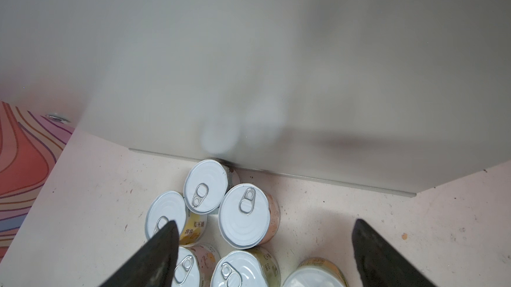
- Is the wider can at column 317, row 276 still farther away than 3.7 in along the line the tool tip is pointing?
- No.
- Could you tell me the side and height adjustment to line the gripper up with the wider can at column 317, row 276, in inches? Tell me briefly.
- That's 2.2 in right and 5.1 in down.
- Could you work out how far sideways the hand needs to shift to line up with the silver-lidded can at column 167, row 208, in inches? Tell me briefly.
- Something like 5.6 in left.
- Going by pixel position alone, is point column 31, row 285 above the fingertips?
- No.
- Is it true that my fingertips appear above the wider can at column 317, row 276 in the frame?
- Yes.
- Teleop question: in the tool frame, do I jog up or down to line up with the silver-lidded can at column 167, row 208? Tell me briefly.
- Go down.
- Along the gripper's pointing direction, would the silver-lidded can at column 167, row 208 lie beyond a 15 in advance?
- No.
